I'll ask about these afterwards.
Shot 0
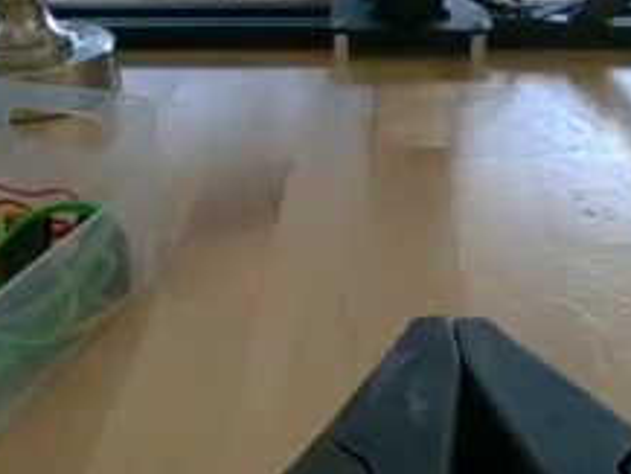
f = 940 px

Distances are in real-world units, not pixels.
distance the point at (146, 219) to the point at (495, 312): 186mm.
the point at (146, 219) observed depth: 487mm.
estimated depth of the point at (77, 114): 610mm.
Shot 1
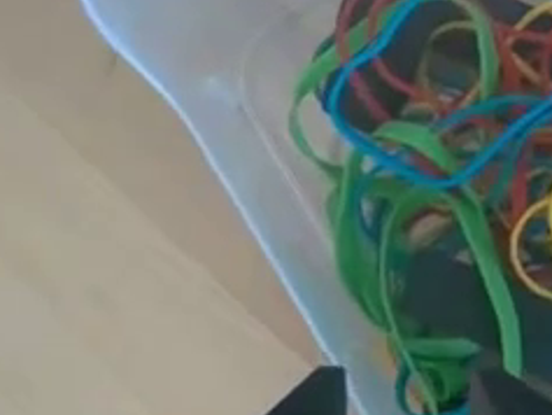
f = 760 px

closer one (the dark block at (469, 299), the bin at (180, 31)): The dark block.
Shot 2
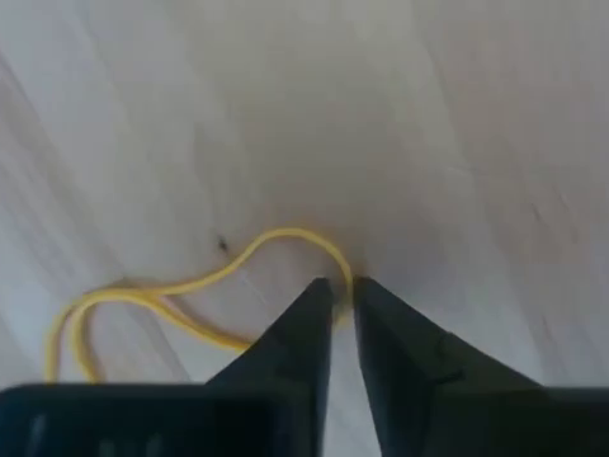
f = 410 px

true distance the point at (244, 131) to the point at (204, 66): 16mm.
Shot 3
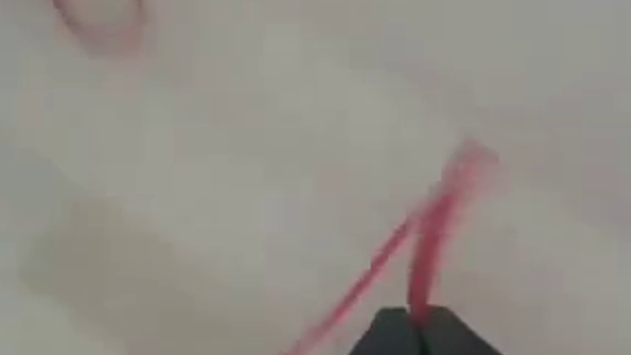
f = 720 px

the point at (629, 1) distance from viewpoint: 267mm.
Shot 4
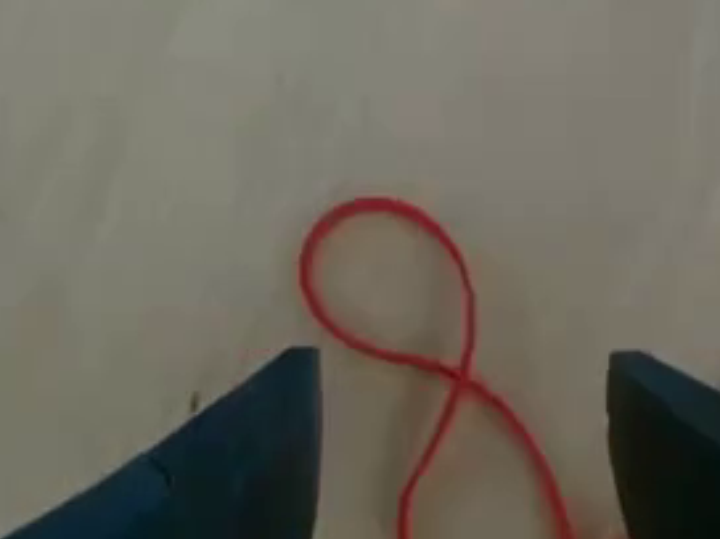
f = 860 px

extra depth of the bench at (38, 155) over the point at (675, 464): 55mm.
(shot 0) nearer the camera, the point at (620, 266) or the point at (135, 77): The point at (620, 266).
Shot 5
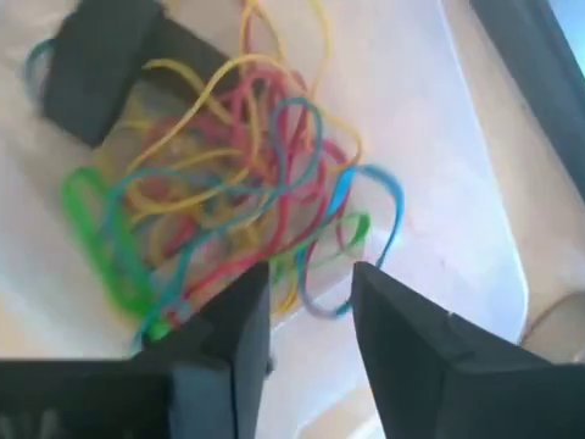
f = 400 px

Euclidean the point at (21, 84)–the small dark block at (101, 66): 40mm.
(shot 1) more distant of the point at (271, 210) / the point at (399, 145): The point at (271, 210).
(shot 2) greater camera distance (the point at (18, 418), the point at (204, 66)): The point at (204, 66).
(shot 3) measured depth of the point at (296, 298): 269mm.
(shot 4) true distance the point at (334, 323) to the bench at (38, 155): 56mm.
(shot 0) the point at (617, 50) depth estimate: 720mm.
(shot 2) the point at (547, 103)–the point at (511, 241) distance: 30mm.
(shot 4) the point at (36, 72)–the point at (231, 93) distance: 33mm.
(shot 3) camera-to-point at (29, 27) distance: 288mm.
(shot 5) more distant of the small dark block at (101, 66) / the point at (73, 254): The point at (73, 254).
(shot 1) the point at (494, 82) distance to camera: 190mm.
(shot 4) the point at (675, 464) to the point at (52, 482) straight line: 98mm.
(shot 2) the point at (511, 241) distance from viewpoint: 92mm.
